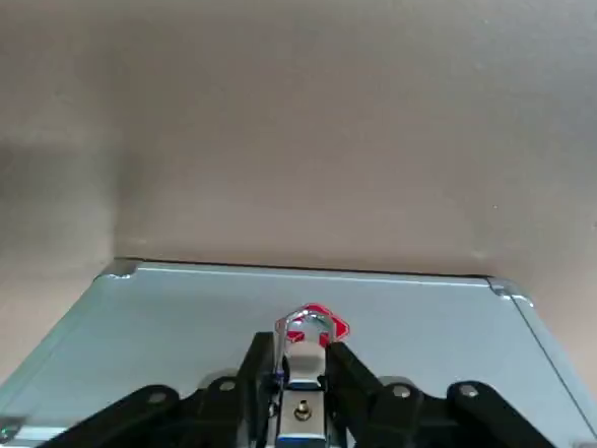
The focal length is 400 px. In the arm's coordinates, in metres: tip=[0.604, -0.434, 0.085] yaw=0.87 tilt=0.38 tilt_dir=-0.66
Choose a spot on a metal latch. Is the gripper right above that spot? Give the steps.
Metal latch: at (305, 375)
Spot straight below the gripper: (305, 354)
Error right in the picture ≈ 0.000 m
Error up in the picture ≈ -0.004 m
Picture right, in the arm's axes = (cos(yaw), sin(yaw)) = (cos(0.87), sin(0.87)) = (0.645, 0.764)
Picture up, in the arm's axes = (-sin(yaw), cos(yaw)) = (-0.764, 0.645)
Move = error right × picture right + error up × picture up = 0.000 × (0.645, 0.764) + (-0.004) × (-0.764, 0.645) = (0.003, -0.003) m
Target = tip + move = (0.604, -0.434) + (0.003, -0.003) = (0.607, -0.437) m
Distance to move = √(0.003² + (-0.003)²) = 0.004 m
Lined up (within 0.02 m)? 0.004 < 0.02, so yes
